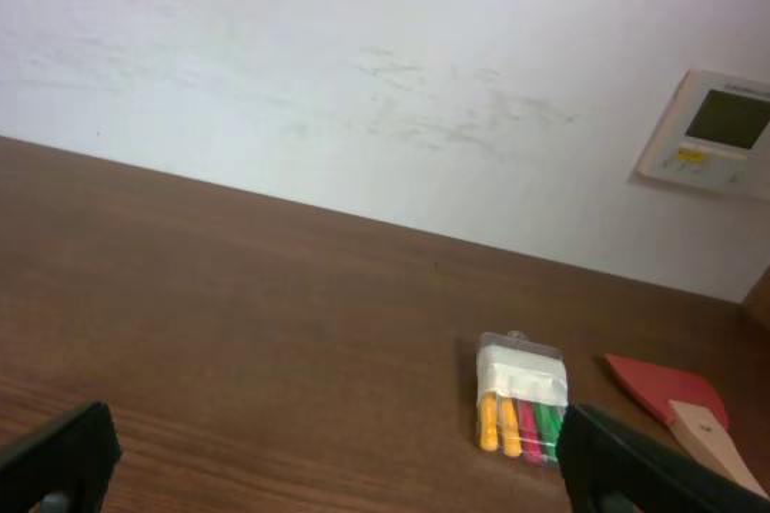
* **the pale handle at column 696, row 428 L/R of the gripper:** Right
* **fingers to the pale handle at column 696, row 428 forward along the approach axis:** 20.5 centimeters
